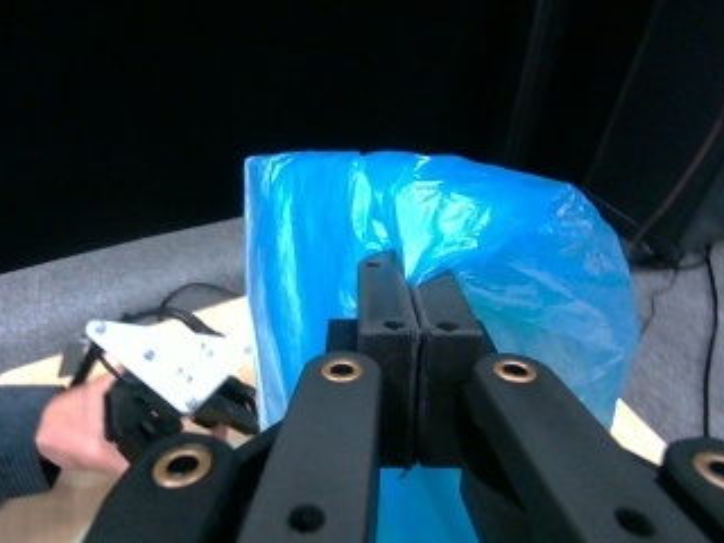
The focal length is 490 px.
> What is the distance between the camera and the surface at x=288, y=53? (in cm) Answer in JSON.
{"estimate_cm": 120.1}
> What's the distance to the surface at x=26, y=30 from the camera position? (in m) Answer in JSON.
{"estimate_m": 0.942}
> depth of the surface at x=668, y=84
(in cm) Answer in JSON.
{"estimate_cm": 127.0}
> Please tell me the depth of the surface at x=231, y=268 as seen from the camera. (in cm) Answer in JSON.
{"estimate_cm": 135.8}
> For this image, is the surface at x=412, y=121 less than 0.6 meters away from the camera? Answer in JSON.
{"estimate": false}
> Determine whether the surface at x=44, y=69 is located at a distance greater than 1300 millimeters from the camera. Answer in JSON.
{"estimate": false}
